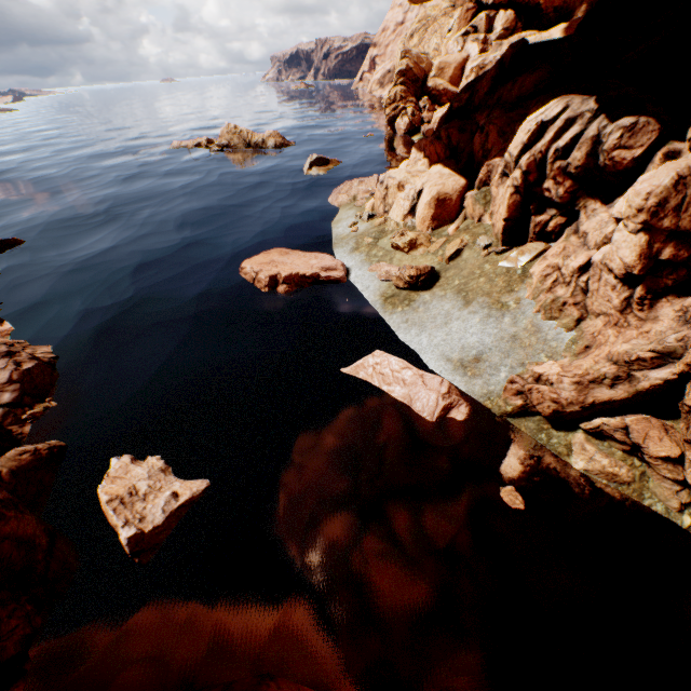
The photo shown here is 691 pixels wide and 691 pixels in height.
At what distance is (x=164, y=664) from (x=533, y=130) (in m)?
15.6

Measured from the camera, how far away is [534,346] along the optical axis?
10086 millimetres

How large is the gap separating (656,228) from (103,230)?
93.1ft

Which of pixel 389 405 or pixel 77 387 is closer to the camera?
pixel 389 405

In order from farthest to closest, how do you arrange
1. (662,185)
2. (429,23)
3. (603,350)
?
(429,23)
(603,350)
(662,185)

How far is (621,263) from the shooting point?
7707 millimetres

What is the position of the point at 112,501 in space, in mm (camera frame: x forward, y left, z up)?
(7711, 5193, -3482)

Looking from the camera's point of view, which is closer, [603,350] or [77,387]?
[603,350]

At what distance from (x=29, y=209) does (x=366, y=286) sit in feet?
99.9

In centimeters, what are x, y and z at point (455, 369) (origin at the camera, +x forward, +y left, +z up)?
(1092, -346, -77)

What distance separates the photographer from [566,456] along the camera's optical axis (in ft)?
28.1

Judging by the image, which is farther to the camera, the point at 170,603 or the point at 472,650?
the point at 170,603

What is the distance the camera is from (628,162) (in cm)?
923

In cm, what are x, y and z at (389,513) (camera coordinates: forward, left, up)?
(782, -99, -380)

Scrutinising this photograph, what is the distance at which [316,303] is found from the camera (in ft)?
48.1

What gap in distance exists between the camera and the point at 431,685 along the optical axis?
565cm

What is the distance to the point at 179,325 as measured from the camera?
14.1 meters

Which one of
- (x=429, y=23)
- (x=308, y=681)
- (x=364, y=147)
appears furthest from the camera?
(x=429, y=23)

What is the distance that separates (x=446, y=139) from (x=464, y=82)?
102 feet

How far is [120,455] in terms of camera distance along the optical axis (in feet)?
30.9

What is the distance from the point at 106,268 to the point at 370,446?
17802mm

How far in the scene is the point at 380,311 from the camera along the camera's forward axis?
13.9 meters

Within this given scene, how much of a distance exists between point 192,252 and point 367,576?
60.5 ft
